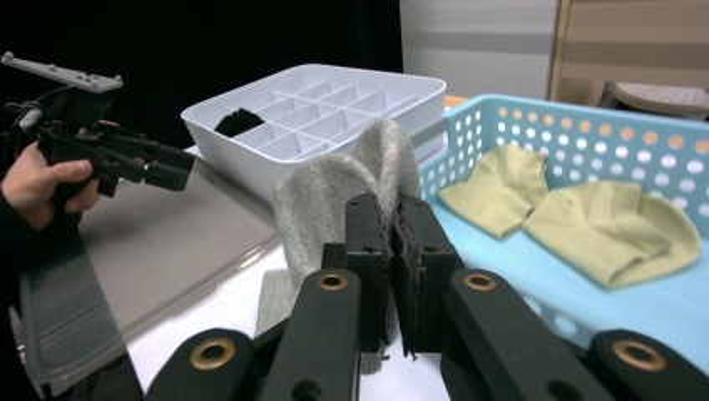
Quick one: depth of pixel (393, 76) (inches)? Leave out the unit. 19.4
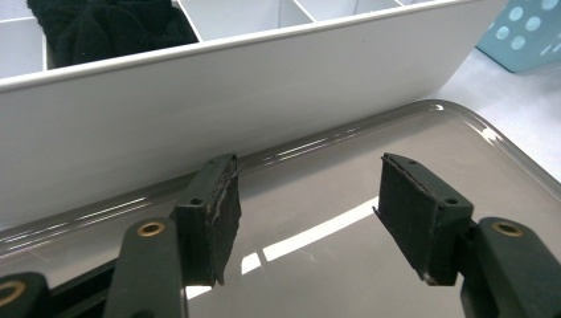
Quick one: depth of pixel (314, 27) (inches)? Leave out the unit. 4.2
